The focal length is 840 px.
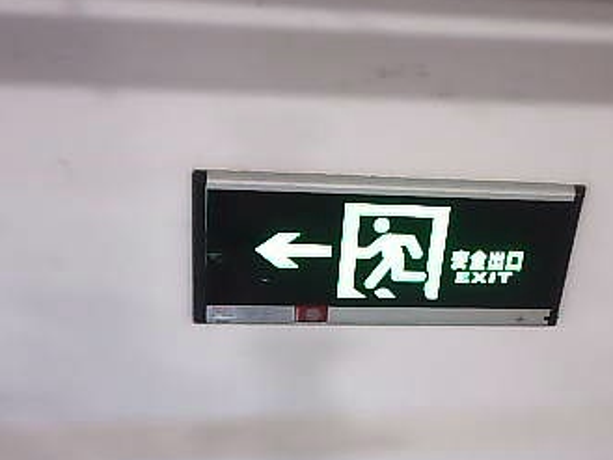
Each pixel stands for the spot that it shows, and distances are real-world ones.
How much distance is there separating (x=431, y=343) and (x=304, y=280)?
17.3cm

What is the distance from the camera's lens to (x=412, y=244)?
88.6 centimetres

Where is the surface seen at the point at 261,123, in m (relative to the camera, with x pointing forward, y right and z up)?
(0.818, -0.042, 0.101)

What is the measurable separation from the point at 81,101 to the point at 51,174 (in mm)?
79

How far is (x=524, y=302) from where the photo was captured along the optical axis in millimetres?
933

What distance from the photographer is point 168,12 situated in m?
0.77

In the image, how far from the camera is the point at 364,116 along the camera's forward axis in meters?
0.82

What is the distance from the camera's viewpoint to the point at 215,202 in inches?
33.29

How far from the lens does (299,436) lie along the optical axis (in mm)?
1001

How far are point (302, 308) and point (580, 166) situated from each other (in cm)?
33.0

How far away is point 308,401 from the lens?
38.50 inches

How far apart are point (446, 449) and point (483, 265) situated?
26.8 centimetres

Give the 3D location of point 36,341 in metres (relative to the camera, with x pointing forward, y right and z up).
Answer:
(0.911, -0.277, -0.116)

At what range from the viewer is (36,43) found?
0.77m

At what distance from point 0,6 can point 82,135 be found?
12.6cm

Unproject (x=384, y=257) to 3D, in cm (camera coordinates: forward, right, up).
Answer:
(89.0, 8.2, -2.9)

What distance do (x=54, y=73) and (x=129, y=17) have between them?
84 millimetres

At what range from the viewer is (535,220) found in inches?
34.78
